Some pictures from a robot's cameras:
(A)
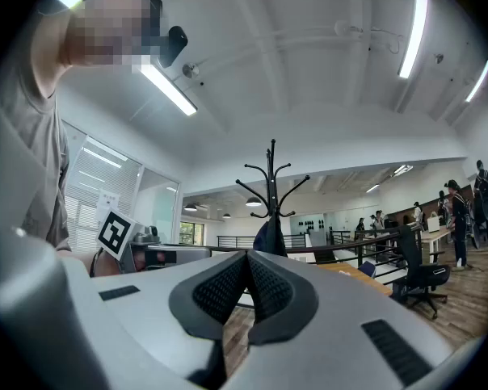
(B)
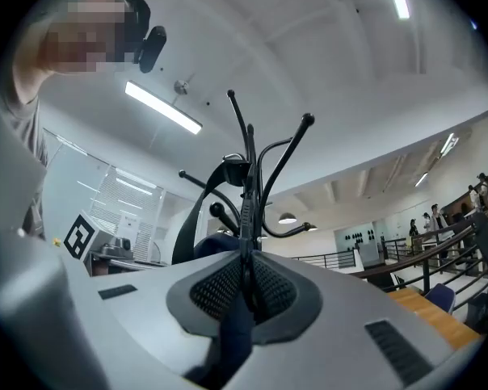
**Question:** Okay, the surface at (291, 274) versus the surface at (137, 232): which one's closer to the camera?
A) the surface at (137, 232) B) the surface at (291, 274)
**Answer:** B

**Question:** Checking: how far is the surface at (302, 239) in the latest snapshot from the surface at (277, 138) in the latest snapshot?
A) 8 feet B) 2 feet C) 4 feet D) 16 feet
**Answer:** D

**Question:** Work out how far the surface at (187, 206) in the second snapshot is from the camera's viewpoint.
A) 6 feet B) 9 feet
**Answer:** B

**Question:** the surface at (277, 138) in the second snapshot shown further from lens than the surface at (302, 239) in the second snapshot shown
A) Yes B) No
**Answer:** B

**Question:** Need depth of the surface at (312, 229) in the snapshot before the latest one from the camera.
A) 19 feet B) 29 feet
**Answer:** A

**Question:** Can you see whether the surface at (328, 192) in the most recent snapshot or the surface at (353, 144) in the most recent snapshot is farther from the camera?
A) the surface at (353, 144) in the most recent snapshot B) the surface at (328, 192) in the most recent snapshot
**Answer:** B

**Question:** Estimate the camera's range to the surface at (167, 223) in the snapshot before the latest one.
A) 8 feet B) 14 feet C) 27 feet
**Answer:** A

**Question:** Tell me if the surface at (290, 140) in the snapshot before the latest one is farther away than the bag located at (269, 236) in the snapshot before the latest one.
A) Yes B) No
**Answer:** A

